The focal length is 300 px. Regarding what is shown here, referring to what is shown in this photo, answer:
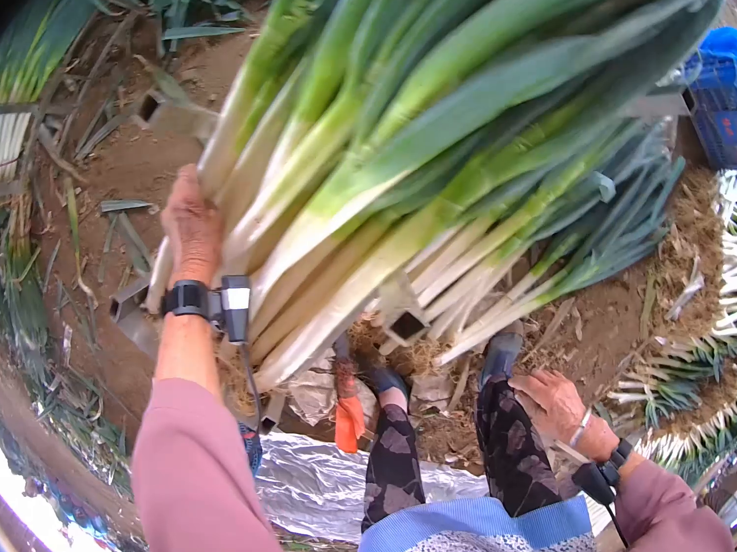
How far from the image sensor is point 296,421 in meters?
0.870

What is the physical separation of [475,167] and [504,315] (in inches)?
20.86

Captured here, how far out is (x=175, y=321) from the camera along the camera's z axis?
0.231 m

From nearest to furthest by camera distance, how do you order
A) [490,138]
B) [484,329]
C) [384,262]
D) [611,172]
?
1. [490,138]
2. [384,262]
3. [611,172]
4. [484,329]

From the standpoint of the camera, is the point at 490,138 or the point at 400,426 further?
the point at 400,426

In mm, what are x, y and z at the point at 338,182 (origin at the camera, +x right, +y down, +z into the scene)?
(-24, -75, 235)

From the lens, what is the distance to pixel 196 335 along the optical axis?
0.230 m

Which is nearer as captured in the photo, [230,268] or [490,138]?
[490,138]

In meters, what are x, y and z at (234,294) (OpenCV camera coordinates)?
(-0.137, 0.018, 0.289)

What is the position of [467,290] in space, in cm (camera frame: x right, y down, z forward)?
(18.6, 2.7, 55.2)

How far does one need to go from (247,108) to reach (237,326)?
22.7cm

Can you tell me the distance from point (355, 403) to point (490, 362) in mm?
353

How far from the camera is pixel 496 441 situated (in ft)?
1.689

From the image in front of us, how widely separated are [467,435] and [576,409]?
0.689 m

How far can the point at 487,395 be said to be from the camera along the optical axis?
0.654 metres

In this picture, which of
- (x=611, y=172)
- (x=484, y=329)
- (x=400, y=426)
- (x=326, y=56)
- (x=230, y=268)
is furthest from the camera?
(x=484, y=329)

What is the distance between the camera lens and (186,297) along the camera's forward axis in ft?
0.824

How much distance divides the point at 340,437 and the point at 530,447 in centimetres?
43.2

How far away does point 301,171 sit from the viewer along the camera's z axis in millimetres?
244

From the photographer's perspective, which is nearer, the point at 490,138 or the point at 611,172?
the point at 490,138

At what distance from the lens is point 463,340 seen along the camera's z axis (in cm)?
66.0

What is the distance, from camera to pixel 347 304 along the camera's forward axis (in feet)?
1.039

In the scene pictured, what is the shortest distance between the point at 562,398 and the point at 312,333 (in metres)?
0.325
